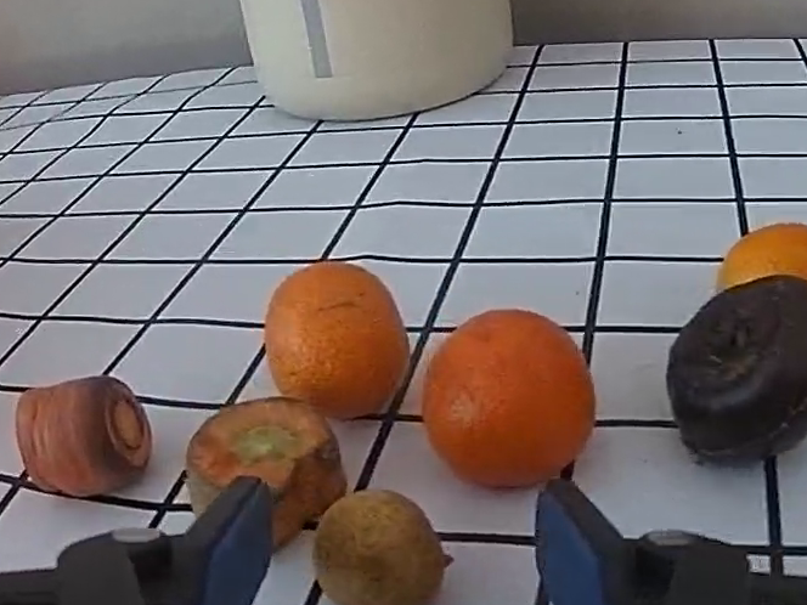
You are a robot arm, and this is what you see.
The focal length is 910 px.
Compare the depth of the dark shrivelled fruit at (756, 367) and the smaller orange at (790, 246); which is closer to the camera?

The dark shrivelled fruit

